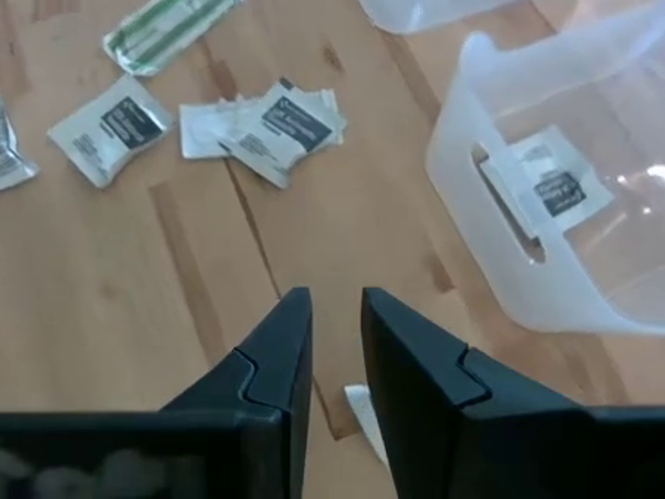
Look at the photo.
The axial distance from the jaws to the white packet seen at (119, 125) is 17.4 cm.
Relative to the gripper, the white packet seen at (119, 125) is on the left.
